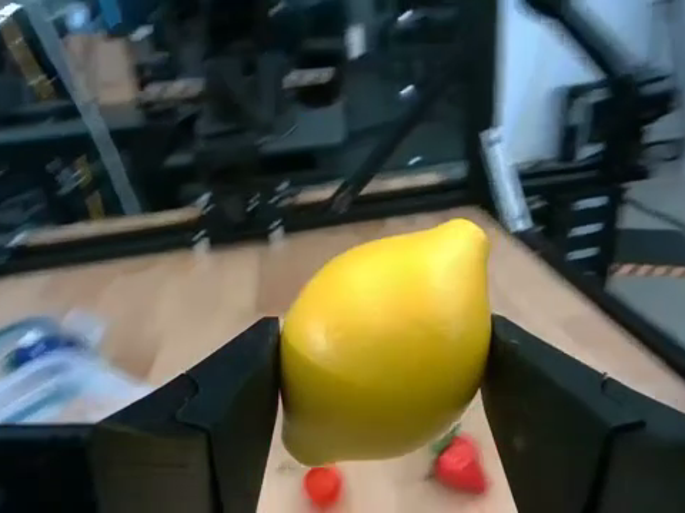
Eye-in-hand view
Prompt: need width of the smooth yellow toy lemon
In inches, please. Tell me briefly.
Response: The smooth yellow toy lemon measures 1.6 in across.

